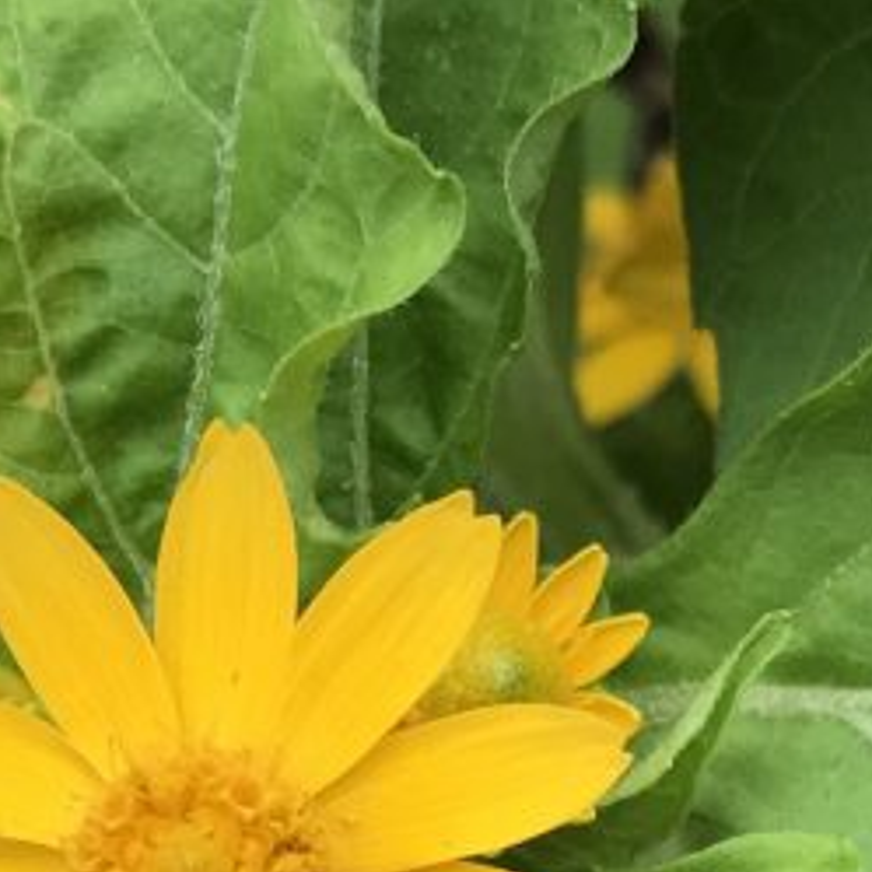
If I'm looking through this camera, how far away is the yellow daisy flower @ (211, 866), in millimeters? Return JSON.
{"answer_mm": 159}
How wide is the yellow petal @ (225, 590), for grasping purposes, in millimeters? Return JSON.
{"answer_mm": 4}
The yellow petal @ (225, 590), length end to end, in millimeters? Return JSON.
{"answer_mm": 10}
